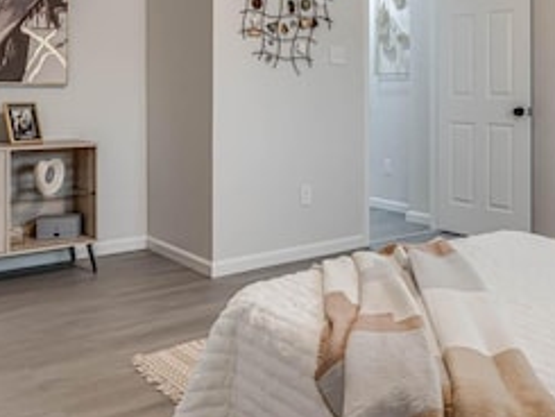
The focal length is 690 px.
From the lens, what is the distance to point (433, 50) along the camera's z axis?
517cm

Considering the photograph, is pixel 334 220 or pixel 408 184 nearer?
pixel 334 220

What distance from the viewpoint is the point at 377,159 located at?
250 inches

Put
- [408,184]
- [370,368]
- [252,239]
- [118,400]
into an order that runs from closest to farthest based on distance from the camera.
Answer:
[370,368] < [118,400] < [252,239] < [408,184]

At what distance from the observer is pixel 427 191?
5.71m

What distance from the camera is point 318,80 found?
4.42m

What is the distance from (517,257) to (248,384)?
1034 millimetres

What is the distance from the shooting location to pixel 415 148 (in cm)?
584

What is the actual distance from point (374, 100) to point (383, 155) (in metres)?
0.52

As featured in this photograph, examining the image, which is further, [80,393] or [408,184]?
[408,184]

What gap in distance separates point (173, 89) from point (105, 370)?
2.06 m

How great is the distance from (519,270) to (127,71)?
314cm

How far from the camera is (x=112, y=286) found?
3.97 meters

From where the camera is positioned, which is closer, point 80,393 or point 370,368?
point 370,368

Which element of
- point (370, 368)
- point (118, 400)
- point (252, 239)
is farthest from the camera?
point (252, 239)

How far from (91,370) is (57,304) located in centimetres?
93

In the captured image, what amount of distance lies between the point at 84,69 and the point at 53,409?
2.48 metres

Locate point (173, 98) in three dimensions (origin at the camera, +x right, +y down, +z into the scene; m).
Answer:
(-0.66, -0.71, 4.38)

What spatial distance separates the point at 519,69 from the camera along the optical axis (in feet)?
14.9

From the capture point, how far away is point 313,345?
5.69 ft

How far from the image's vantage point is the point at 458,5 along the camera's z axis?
4.84 meters

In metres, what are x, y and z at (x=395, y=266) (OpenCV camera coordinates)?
(0.35, 0.16, 2.08)

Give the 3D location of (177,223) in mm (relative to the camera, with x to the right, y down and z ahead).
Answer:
(-618, 69, 4454)
